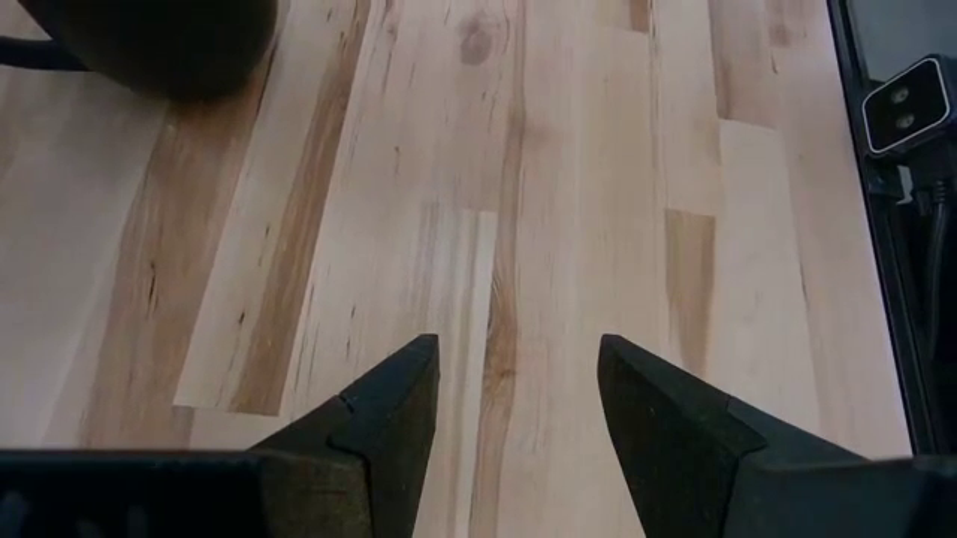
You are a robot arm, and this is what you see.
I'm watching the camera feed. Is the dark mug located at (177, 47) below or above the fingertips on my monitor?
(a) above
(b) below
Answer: a
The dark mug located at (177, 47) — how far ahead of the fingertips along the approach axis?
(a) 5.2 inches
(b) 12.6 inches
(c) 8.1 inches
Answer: a
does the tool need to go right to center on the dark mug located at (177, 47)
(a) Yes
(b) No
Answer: b
